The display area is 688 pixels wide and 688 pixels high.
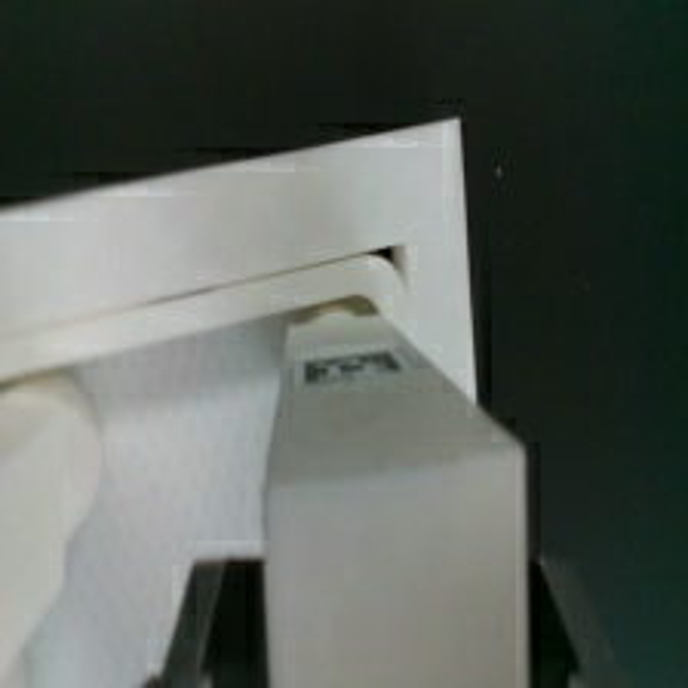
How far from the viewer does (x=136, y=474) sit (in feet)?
0.593

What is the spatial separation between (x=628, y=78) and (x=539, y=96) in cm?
3.6

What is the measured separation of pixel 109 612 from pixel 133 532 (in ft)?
0.064

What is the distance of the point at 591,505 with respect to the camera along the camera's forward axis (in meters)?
0.200

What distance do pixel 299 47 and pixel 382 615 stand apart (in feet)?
0.466

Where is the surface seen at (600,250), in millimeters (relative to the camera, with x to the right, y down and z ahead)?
(100, -20, 193)

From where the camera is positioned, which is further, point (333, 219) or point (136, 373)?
point (136, 373)

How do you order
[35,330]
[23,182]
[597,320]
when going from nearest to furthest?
[35,330] < [23,182] < [597,320]

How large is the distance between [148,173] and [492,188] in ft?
0.421

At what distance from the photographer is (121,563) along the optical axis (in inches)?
7.18

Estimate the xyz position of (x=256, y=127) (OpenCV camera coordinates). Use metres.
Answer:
(-0.034, -0.044, 0.178)

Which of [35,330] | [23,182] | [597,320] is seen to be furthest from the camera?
[597,320]

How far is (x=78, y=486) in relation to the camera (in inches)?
6.36

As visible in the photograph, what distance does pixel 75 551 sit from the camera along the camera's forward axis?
7.11 inches

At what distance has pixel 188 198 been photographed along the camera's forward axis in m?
0.151

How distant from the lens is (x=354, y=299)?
16.0 cm

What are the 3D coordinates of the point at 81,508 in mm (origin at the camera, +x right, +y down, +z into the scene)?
(-91, 33, 166)

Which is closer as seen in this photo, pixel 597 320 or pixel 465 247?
pixel 465 247

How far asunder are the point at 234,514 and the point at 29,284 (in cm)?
8.0

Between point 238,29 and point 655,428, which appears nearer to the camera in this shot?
point 238,29

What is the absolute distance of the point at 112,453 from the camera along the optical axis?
7.06 inches

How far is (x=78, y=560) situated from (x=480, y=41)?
7.31 inches

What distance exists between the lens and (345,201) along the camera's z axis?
0.513ft
